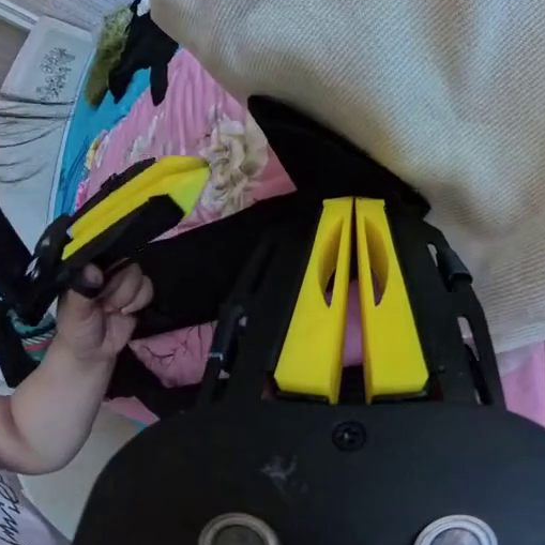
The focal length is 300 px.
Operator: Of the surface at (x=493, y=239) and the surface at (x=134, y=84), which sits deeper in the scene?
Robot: the surface at (x=134, y=84)
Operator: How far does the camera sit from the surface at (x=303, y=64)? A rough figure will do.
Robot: 0.10 metres
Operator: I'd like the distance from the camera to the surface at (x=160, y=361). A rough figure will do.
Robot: 0.51 metres
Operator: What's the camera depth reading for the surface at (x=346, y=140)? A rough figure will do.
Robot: 0.13 metres
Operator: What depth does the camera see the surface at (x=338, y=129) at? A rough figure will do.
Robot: 0.12 metres
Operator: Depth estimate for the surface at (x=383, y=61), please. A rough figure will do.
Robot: 0.08 metres
